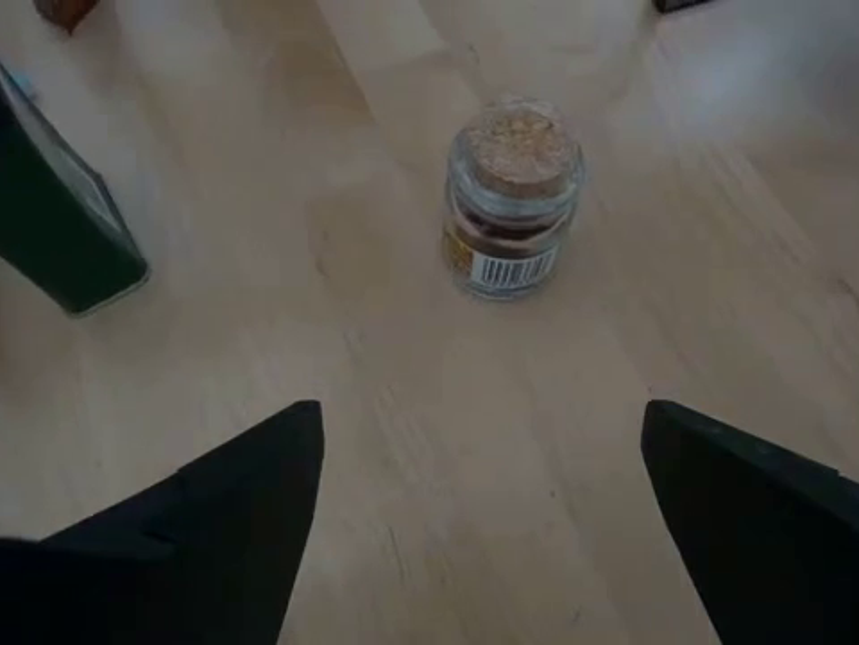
Say how far the tool tip is from the small cork-topped jar. (Unit: mm) Answer in a sentence. Answer: I estimate 73 mm.
